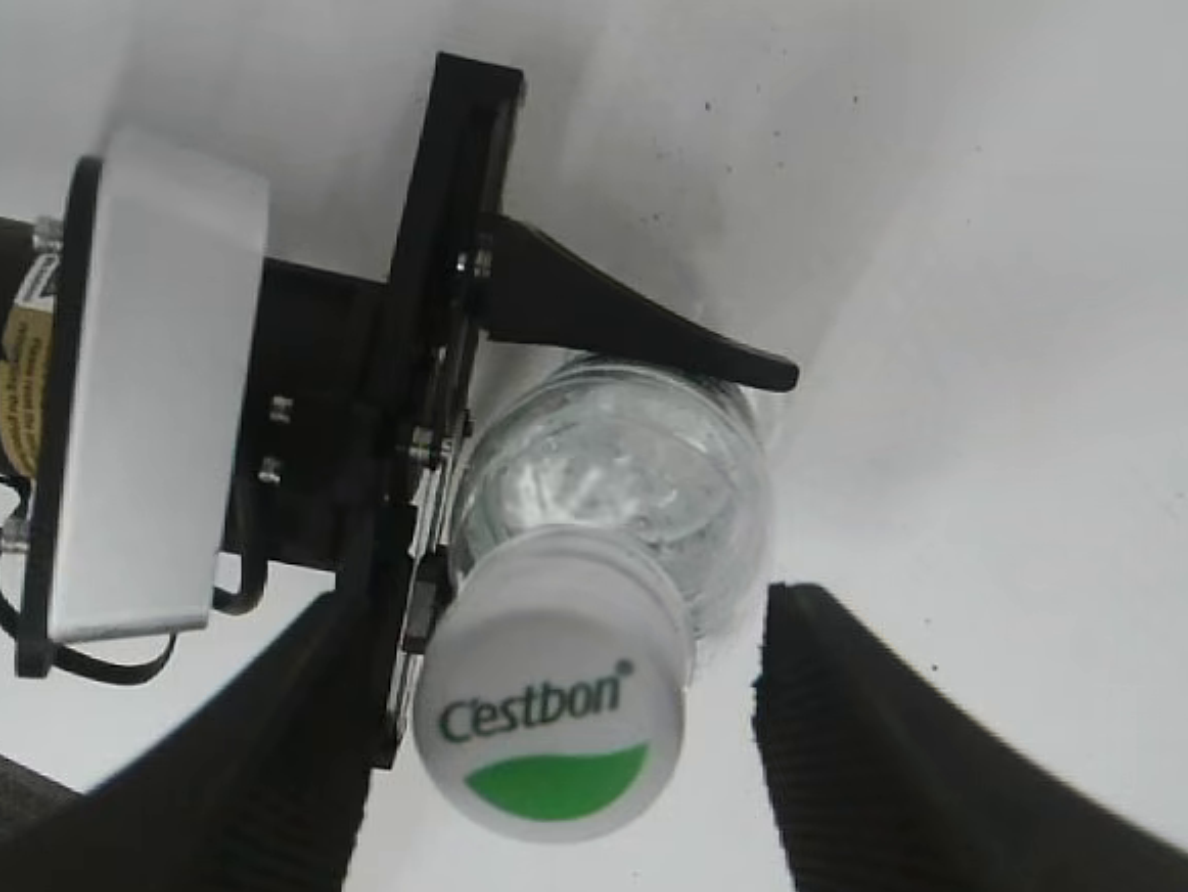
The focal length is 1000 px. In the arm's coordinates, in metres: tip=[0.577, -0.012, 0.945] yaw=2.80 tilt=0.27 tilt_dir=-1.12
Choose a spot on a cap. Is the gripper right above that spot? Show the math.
Cap: at (551, 702)
Spot straight below the gripper: (569, 664)
Offset right in the image ≈ -0.001 m
Offset up in the image ≈ -0.001 m
Image right, in the arm's axes = (cos(yaw), sin(yaw)) = (cos(2.80), sin(2.80)) = (-0.942, 0.335)
Image up, in the arm's axes = (-sin(yaw), cos(yaw)) = (-0.335, -0.942)
Move = offset right × image right + offset up × image up = -0.001 × (-0.942, 0.335) + (-0.001) × (-0.335, -0.942) = (0.001, 0.001) m
New position = tip + move = (0.577, -0.012) + (0.001, 0.001) = (0.578, -0.011) m
Length of the move = √(0.001² + 0.001²) = 0.001 m
Lined up (within 0.02 m)? 0.001 < 0.02, so yes
